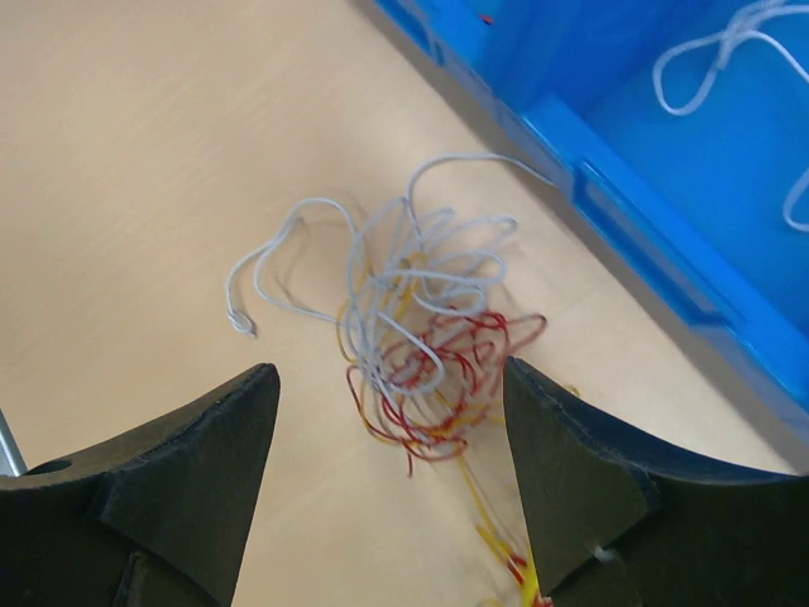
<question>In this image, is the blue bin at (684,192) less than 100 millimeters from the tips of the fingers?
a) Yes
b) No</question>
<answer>b)</answer>
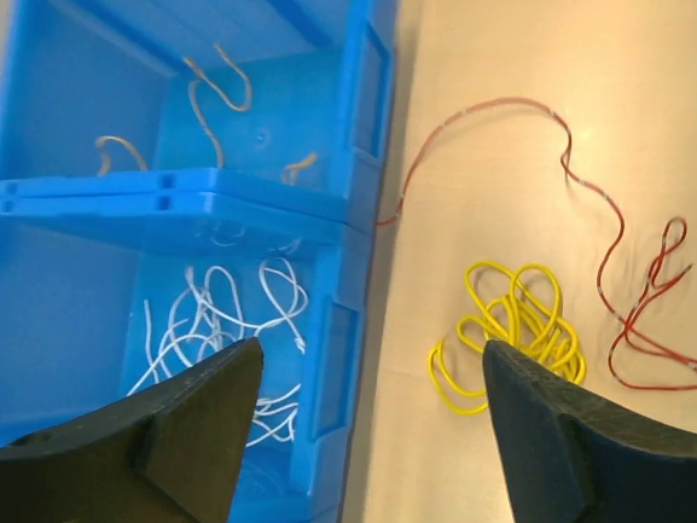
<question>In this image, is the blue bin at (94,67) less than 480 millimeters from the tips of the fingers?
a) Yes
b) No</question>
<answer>a)</answer>
